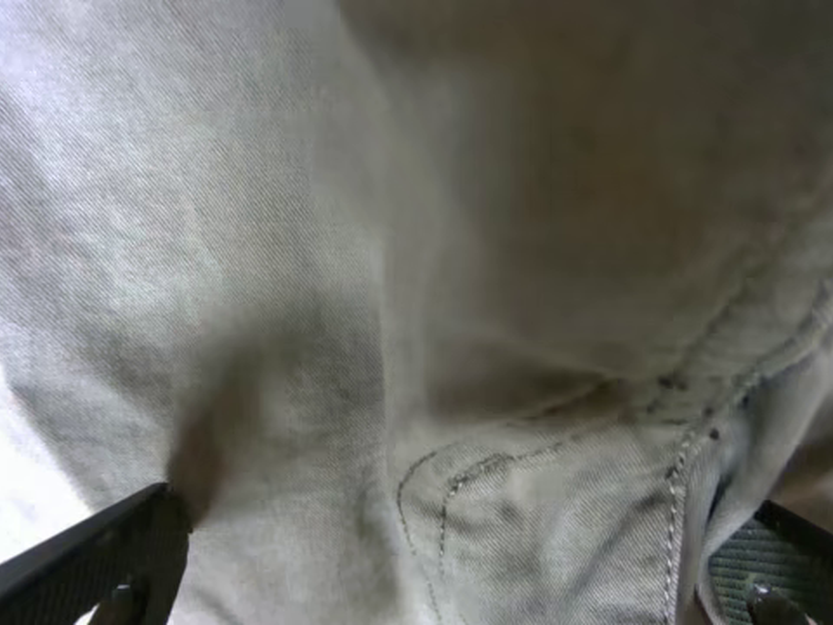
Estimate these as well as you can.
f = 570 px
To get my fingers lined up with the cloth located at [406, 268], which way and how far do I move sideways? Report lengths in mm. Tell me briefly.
For the cloth located at [406, 268]: 5 mm left.
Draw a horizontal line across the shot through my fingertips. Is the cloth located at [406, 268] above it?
Yes.
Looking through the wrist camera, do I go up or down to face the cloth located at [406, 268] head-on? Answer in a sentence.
Shift up.
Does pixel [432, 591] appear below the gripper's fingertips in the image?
Yes.
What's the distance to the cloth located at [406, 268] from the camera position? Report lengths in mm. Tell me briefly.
Maybe 80 mm.
